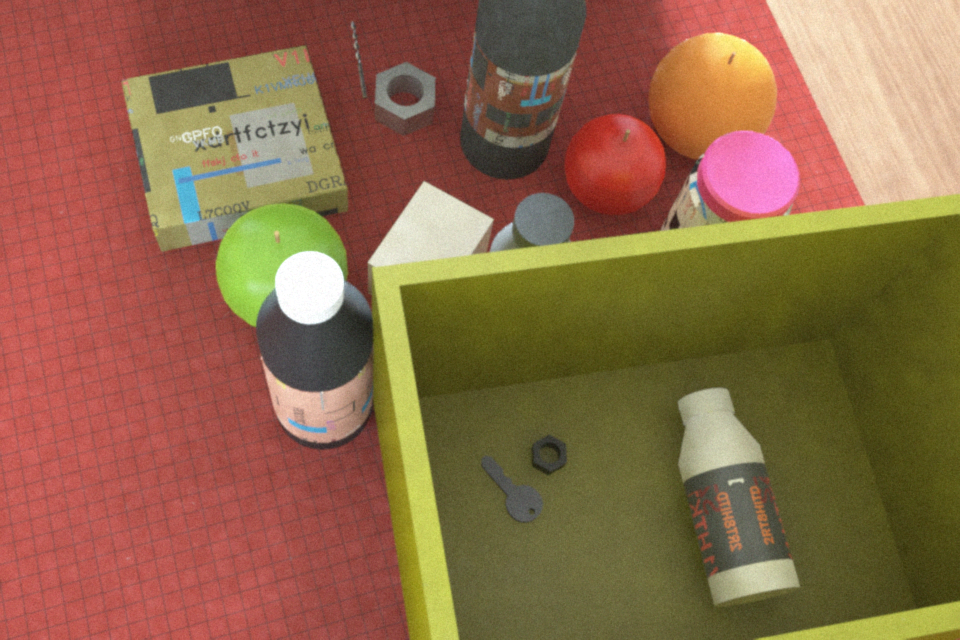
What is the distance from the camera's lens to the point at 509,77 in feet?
2.044

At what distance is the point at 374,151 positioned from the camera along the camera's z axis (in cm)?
72.4

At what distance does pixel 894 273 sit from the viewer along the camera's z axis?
60.8 centimetres

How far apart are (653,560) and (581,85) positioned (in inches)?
12.81

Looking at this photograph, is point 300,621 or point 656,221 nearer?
point 300,621

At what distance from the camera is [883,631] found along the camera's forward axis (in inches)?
18.17

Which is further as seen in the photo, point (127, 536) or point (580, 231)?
point (580, 231)

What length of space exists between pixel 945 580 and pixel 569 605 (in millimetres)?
205

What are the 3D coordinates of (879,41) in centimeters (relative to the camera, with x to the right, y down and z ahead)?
(70.7, -49.3, 195.7)

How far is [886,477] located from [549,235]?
10.43 inches

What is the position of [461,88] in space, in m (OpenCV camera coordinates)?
(-0.013, -0.157, 0.749)

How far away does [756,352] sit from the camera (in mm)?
690

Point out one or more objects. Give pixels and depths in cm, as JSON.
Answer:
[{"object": "nut", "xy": [553, 445], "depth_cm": 64.8}, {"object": "key", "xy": [514, 493], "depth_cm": 63.8}]

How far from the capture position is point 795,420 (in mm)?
675

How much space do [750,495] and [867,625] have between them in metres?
0.146

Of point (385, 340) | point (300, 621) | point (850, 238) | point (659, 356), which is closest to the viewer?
point (385, 340)

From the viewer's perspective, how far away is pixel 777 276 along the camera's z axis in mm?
579

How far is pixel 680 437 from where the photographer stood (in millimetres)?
664
